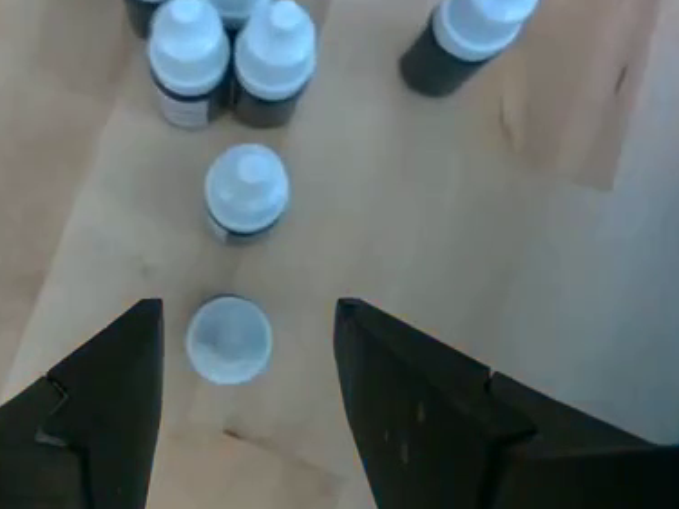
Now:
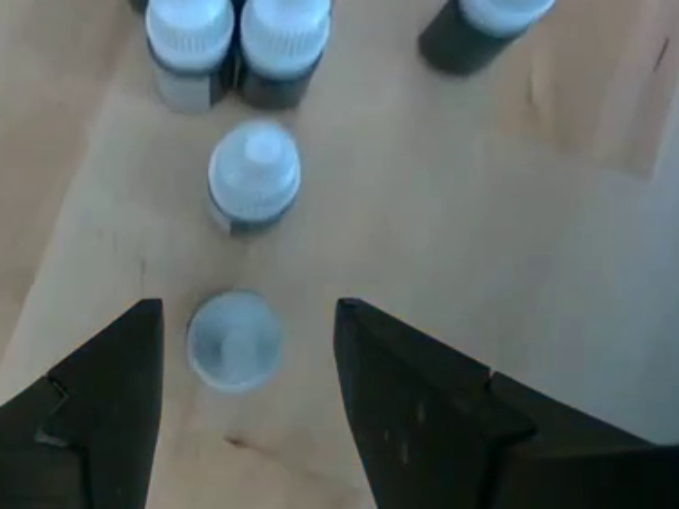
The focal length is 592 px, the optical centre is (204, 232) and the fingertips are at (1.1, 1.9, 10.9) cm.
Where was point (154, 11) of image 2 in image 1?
[157, 43]
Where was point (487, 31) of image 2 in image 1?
[461, 56]
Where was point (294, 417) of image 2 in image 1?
[286, 410]
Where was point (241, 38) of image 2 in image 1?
[236, 66]
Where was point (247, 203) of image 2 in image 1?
[240, 215]
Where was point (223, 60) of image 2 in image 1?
[219, 84]
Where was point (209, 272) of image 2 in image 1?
[206, 277]
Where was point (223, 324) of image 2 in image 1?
[219, 324]
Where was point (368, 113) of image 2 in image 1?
[353, 131]
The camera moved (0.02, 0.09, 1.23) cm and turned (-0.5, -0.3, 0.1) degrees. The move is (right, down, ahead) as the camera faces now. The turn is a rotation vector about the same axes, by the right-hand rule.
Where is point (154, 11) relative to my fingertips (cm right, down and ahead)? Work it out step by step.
Same point in image 1: (157, 43)
Lens distortion: small
With the camera's turn undone = (157, 43) rotated by (0.5, 0.3, -0.1) degrees = (160, 37)
Shift in y = 37 - 11 = 26 px
Pixels from centre = 37 - 232 = -195 px
Depth = (focal length · move down - pixels from centre · move ahead) / shift = (592 · 0.09 - (-195) · 1.23) / 26 = (53.28 - (-239.85)) / 26 = 293.13 / 26 = 11.3 cm
Right of the camera = (x - centre x) · depth / focal length = (154 - 204) · 11.3 / 592 = -1.0 cm
Down from the camera = (y - centre y) · depth / focal length = (11 - 232) · 11.3 / 592 = -4.2 cm
Offset = (right, down, depth) - fingertips = (-1.0, -4.2, 11.3) - (1.1, 1.9, 10.9) = (-2.1, -6.1, 0.4) cm
Between the fingers? no
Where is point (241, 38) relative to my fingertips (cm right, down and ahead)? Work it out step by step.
Same point in image 1: (236, 66)
Lens distortion: small
With the camera's turn undone = (236, 66) rotated by (0.5, 0.3, -0.1) degrees = (239, 60)
Shift in y = 60 - 38 = 22 px
Pixels from centre = 60 - 232 = -172 px
Depth = (focal length · move down - pixels from centre · move ahead) / shift = (592 · 0.09 - (-172) · 1.23) / 22 = (53.28 - (-211.56)) / 22 = 264.84 / 22 = 12.0 cm
Right of the camera = (x - centre x) · depth / focal length = (241 - 204) · 12.0 / 592 = 0.8 cm
Down from the camera = (y - centre y) · depth / focal length = (38 - 232) · 12.0 / 592 = -3.9 cm
Offset = (right, down, depth) - fingertips = (0.8, -3.9, 12.0) - (1.1, 1.9, 10.9) = (-0.3, -5.8, 1.1) cm
Between the fingers? no
